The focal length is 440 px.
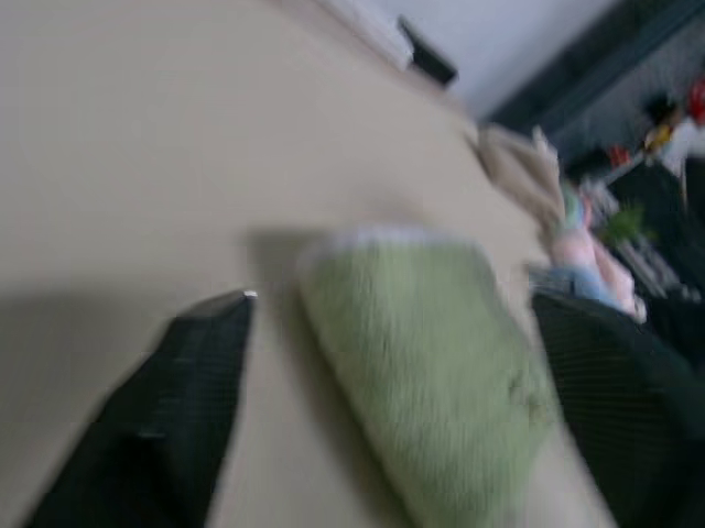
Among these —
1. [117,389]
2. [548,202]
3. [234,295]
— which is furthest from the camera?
[548,202]

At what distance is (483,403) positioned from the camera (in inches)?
6.46

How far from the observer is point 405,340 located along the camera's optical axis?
0.497 feet

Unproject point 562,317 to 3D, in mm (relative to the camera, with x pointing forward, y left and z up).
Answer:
(90, -44, -11)

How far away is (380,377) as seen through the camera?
5.68 inches

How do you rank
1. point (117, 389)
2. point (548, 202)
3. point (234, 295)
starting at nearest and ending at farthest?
point (117, 389) < point (234, 295) < point (548, 202)

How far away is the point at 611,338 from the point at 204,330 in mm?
70

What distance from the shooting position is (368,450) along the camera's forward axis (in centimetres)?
14.9

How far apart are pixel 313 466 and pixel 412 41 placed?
0.697 metres

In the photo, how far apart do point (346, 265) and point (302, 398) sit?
4.8 cm

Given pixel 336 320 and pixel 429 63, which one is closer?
pixel 336 320

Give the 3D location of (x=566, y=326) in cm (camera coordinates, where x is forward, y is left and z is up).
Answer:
(8.8, -4.4, -1.2)

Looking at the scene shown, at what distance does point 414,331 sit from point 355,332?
0.023 meters

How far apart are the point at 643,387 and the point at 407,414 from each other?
88mm

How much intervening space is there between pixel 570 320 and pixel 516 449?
99 mm

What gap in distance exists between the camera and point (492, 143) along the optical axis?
637 mm

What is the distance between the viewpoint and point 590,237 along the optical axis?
0.654 meters

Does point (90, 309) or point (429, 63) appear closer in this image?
point (90, 309)

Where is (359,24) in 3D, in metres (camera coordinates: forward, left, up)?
(0.573, -0.011, 0.324)

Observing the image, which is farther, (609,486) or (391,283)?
(391,283)

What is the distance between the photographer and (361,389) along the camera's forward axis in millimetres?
146

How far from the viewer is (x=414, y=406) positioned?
14.4 cm

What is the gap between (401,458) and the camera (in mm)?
141
